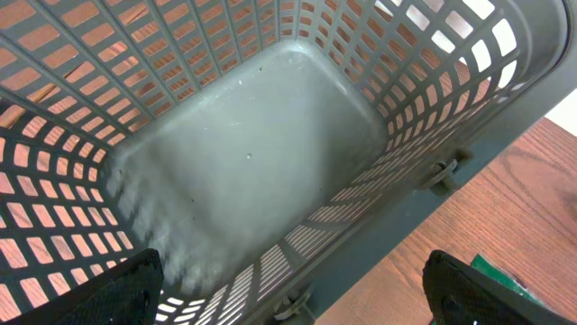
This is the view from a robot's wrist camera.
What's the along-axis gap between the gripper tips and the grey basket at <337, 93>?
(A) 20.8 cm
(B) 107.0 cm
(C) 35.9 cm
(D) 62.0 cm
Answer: C
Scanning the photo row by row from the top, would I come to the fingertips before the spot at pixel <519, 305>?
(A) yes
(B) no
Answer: A
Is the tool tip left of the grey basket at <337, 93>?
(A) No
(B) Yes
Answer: B
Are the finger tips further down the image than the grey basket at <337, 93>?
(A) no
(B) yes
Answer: B
